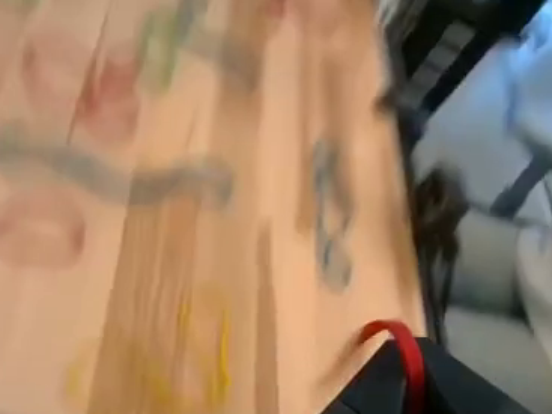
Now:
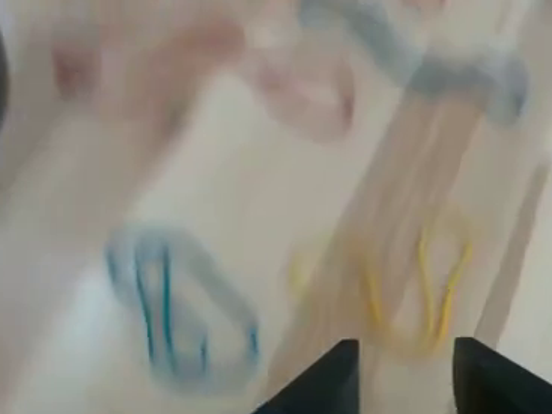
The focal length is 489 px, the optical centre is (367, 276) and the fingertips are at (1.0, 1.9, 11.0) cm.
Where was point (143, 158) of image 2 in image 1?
out of view
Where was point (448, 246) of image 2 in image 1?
[209, 314]
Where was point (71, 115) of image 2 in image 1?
out of view
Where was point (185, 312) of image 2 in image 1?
out of view
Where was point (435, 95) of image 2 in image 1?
[155, 202]
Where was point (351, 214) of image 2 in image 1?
[110, 320]
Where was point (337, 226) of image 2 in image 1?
[102, 334]
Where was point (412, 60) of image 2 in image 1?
[125, 179]
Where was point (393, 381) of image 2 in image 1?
out of view
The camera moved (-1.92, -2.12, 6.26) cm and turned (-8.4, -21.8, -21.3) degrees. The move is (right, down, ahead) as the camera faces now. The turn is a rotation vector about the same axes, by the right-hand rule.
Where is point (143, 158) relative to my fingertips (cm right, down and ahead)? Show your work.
In image 1: out of view, so can't triangulate
Depth by eye ~ 22.6 cm
Right of the camera = (x - centre x) * depth / focal length = (143 - 367) * 22.6 / 489 = -10.4 cm
Down from the camera = (y - centre y) * depth / focal length = (158 - 276) * 22.6 / 489 = -5.5 cm
From the fingertips = (right, down, depth) - fingertips = (-10.4, -5.5, 22.6) - (1.0, 1.9, 11.0) = (-11.4, -7.4, 11.6) cm
If I closed now, would that point be between the fingertips? no
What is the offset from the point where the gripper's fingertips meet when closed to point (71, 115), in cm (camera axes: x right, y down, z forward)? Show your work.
In image 1: out of view, so can't triangulate
Depth by eye ~ 21.9 cm
Right of the camera ~ -13.4 cm
Down from the camera ~ -7.3 cm
From the fingertips = (right, down, depth) - fingertips = (-13.4, -7.3, 21.9) - (1.0, 1.9, 11.0) = (-14.4, -9.2, 10.9) cm
If I closed now, would that point be between the fingertips? no
